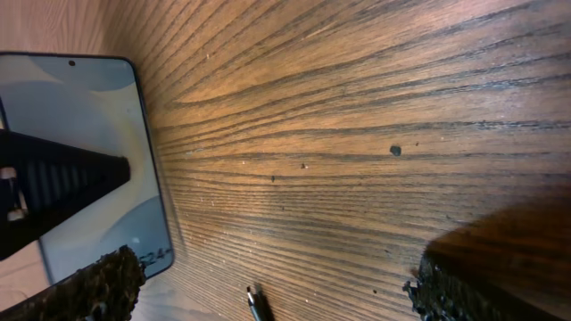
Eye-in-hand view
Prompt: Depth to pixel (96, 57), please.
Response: 18.8 centimetres

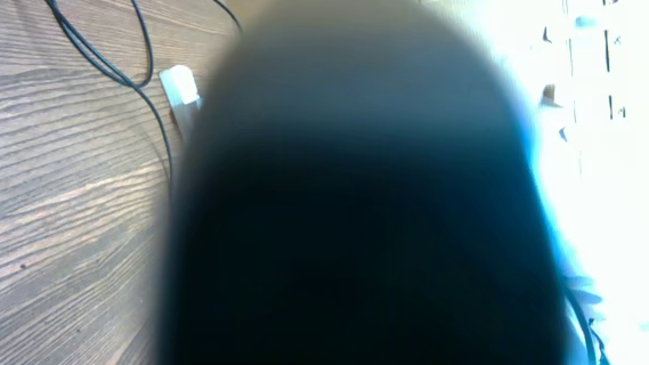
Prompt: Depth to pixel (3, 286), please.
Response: 29.0 centimetres

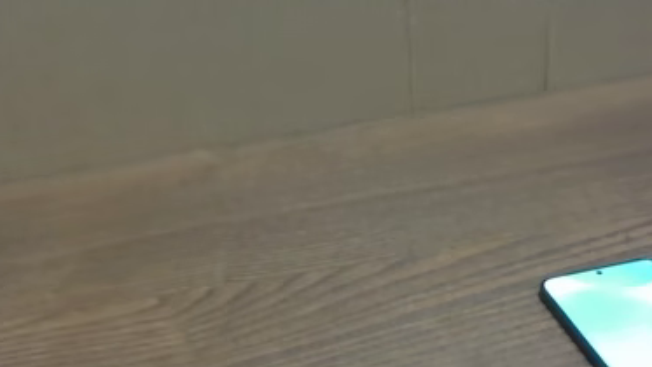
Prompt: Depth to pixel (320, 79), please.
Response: 60.0 centimetres

